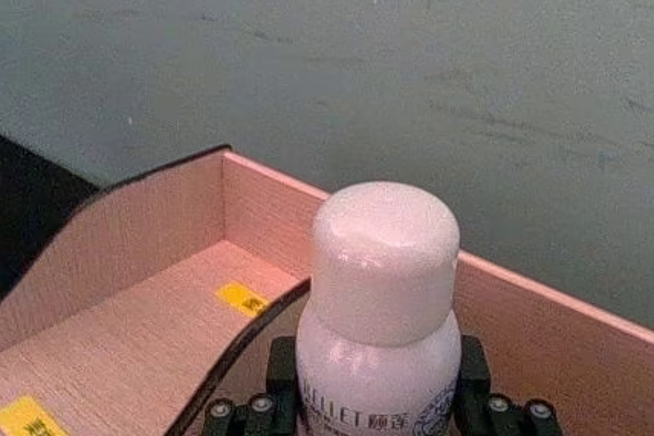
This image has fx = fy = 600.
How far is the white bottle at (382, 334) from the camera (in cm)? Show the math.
Actual size: about 3.9 cm
Endpoints: (296, 336), (458, 334)
Apparent size = sqrt((458 - 296)^2 + (336 - 334)^2) = 162 px
Distance from the camera = focal length * actual size / apparent size = 600 * 3.9 / 162 = 14.4 cm
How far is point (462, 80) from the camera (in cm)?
31.2
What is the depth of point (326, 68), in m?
0.363
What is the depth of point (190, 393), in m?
0.238
